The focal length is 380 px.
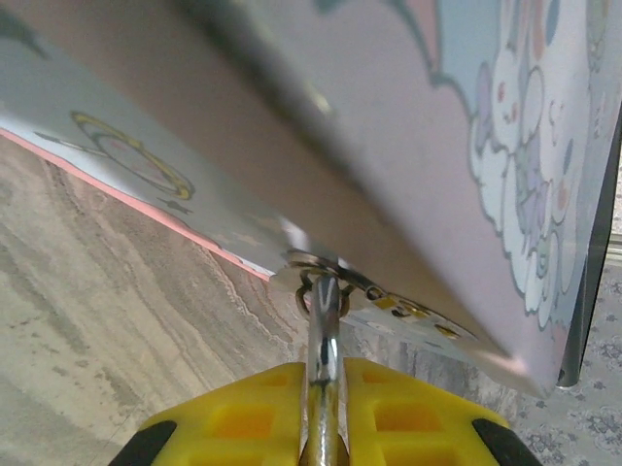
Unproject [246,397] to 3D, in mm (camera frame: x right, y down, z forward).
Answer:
(-13, 30, 70)

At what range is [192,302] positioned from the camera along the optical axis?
102 millimetres

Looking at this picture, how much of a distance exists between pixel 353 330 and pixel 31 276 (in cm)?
11.9

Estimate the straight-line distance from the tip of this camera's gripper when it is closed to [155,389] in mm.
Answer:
43

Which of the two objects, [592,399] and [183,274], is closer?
[183,274]

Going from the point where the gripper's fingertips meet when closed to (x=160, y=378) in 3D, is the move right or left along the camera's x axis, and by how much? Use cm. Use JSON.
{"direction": "left", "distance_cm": 4.1}

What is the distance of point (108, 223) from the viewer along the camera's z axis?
0.271ft

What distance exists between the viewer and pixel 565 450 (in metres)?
0.532

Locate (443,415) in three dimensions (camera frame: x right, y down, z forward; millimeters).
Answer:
(21, 30, 62)

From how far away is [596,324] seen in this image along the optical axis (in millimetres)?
613

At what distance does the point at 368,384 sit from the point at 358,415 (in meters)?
0.011

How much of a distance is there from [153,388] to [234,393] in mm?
38

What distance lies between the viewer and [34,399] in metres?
0.076

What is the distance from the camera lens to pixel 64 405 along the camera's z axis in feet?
0.265

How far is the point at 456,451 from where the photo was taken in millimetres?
53

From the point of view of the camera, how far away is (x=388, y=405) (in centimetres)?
6.9

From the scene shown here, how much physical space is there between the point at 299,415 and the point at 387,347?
0.135 meters

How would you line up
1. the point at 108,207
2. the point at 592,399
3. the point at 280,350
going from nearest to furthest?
the point at 108,207, the point at 280,350, the point at 592,399

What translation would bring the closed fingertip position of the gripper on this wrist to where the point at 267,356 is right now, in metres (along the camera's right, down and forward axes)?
(-0.017, 0.006, 0.033)

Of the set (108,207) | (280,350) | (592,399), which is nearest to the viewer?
(108,207)

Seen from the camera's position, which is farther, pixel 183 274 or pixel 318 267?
pixel 183 274

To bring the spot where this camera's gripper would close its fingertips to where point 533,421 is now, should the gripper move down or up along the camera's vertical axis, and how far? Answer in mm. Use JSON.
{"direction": "down", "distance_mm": 249}

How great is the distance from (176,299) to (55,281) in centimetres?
2.8

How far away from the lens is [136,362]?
92 millimetres

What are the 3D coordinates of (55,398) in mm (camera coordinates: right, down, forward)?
(-55, 35, 79)

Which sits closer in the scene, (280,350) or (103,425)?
(103,425)

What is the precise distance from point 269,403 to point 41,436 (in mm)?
51
